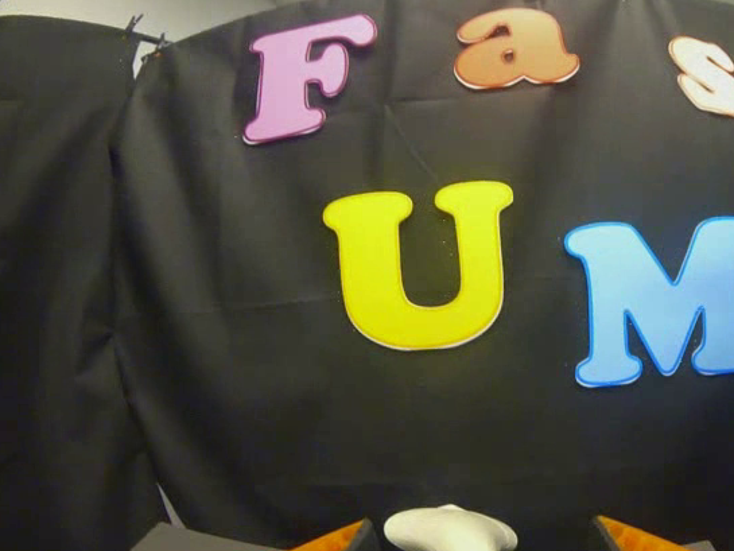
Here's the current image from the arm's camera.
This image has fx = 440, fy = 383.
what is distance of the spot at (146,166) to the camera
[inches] around 30.5 inches
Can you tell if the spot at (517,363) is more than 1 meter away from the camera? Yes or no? no
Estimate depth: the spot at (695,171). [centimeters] around 59.7 centimeters
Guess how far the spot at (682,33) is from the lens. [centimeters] around 61.6 centimeters
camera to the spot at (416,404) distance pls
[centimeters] around 68.5 centimeters
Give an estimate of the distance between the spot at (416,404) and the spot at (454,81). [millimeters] around 648 millimeters
